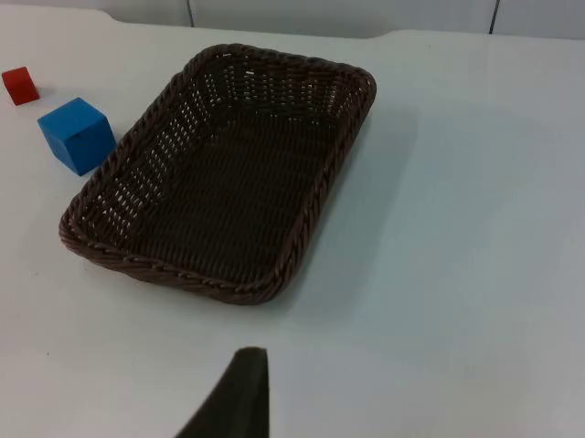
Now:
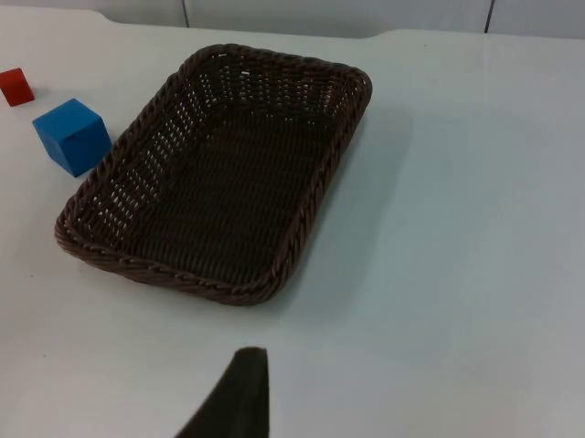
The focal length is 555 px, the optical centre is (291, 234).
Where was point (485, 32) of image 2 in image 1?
[490, 33]
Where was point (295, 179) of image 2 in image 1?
[299, 179]
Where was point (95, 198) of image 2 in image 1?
[99, 197]
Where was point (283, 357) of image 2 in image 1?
[286, 356]
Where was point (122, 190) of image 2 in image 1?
[126, 189]
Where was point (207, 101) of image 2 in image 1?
[212, 101]
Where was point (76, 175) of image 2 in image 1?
[80, 174]
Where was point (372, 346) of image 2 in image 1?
[375, 346]
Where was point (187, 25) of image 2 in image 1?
[192, 24]
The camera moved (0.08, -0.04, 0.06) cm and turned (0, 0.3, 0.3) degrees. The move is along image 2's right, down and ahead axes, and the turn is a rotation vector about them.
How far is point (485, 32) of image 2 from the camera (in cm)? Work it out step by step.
Same point in image 1: (490, 33)
Lens distortion: small
Without the rotation = (490, 33) rotated by (0, -0.3, -0.3) degrees = (486, 32)
Parallax in x = 486 - 485 = 1 px, too small to triangulate
Depth ~ 70.4 cm
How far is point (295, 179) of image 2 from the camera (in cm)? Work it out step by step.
Same point in image 1: (299, 179)
Lens distortion: small
Without the rotation = (299, 179) rotated by (0, -0.3, -0.3) degrees = (296, 179)
Parallax in x = 296 - 295 = 1 px, too small to triangulate
Depth ~ 53.8 cm
